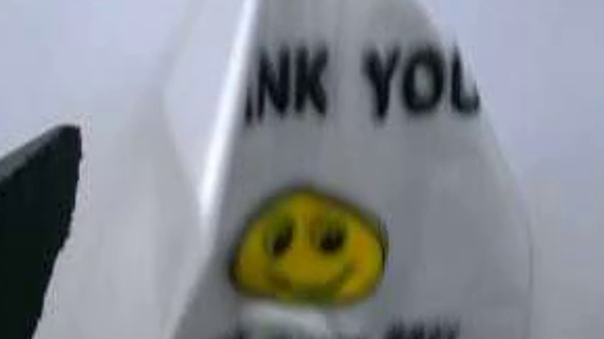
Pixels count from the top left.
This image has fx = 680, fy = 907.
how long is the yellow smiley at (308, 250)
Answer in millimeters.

95 millimetres

